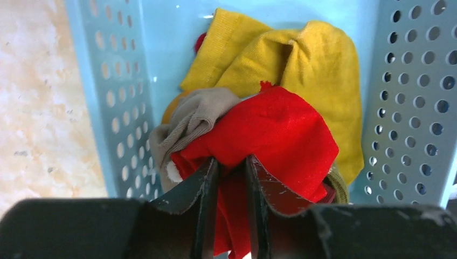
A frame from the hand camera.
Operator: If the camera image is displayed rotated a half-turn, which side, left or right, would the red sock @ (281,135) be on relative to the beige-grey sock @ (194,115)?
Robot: left
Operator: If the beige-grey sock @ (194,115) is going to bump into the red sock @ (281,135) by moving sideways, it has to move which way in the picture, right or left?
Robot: right
